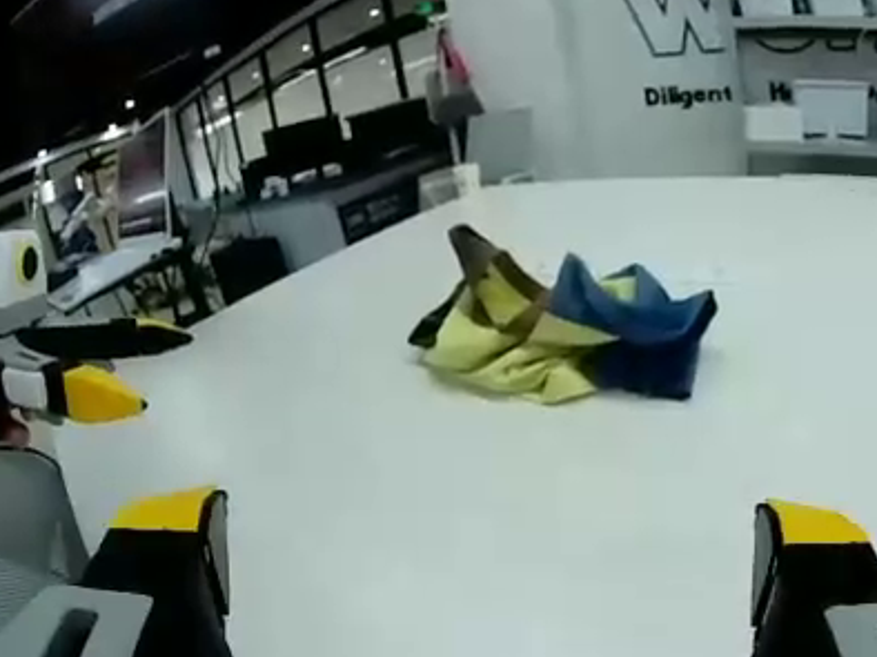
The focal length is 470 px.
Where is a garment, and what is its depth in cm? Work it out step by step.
Pixel: (508, 337)
Edges: (545, 402), (578, 259)
Size in pixels = sqrt((578 - 545)^2 + (402 - 259)^2) = 147 px
Actual size: about 10.9 cm
Depth = focal length * actual size / size in pixels = 470 * 10.9 / 147 = 34.9 cm
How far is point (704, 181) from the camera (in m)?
0.952
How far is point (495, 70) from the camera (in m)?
2.635
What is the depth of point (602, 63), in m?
2.524
